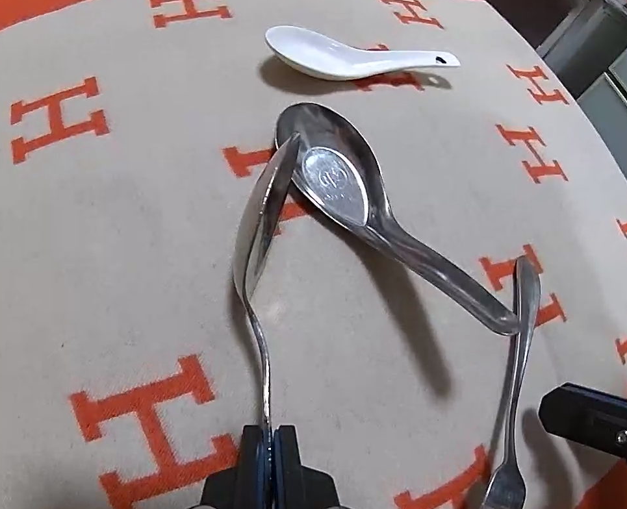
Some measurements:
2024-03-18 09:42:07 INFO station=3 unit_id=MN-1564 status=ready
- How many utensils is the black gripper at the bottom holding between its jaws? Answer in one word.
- One
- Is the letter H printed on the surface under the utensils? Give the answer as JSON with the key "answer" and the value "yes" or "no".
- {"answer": "yes"}
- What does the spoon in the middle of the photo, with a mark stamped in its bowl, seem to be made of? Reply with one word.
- Metal
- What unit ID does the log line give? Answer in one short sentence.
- The unit ID is MN-1564.
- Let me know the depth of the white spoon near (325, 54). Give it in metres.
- 0.197 m.
